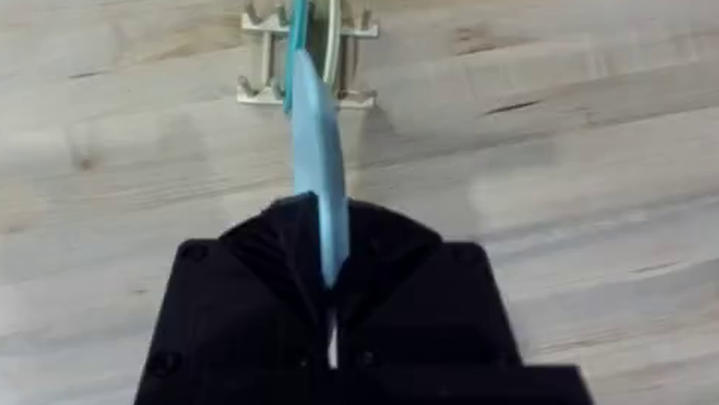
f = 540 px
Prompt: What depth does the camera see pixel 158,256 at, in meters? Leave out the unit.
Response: 0.502

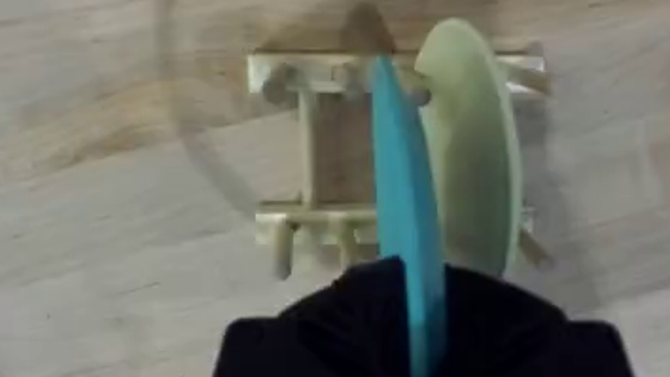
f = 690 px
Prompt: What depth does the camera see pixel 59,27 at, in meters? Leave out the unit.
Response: 0.302

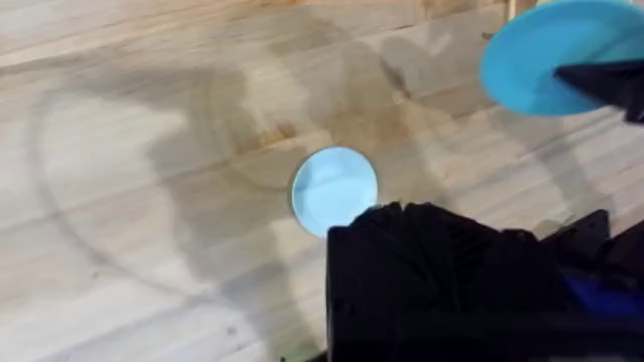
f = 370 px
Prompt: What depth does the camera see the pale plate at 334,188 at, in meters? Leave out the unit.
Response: 0.456

